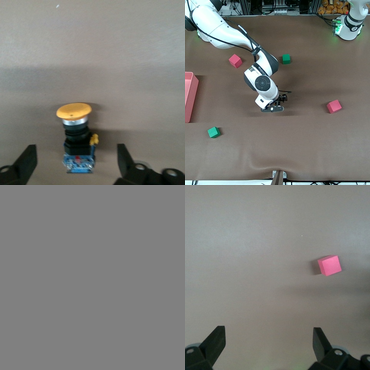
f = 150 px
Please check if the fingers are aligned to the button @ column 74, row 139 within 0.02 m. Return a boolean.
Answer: True
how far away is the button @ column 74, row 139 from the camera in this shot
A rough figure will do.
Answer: ~0.17 m
